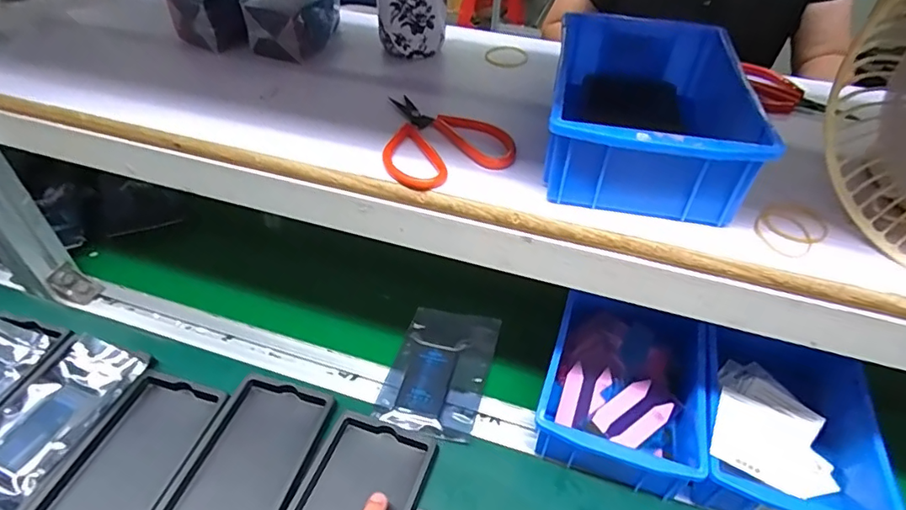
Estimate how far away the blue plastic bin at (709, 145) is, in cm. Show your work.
Edges: (546, 145), (784, 144)
True span parallel to the image plane ≈ 17.6 cm
Apparent span = √((784 - 546)² + (145 - 144)²) = 238 px
Focal length ≈ 520 px
Depth = focal length · true span / apparent span = 520 · 17.6 / 238 = 38.5 cm
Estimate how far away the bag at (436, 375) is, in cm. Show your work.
Edges: (453, 312), (419, 431)
True span parallel to the image plane ≈ 12.6 cm
Apparent span = √((453 - 419)² + (431 - 312)²) = 124 px
Depth = focal length · true span / apparent span = 520 · 12.6 / 124 = 52.8 cm
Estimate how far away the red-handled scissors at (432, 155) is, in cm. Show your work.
Edges: (390, 102), (515, 144)
True span parallel to the image plane ≈ 10.4 cm
Apparent span = √((515 - 390)² + (144 - 102)²) = 132 px
Depth = focal length · true span / apparent span = 520 · 10.4 / 132 = 41.0 cm
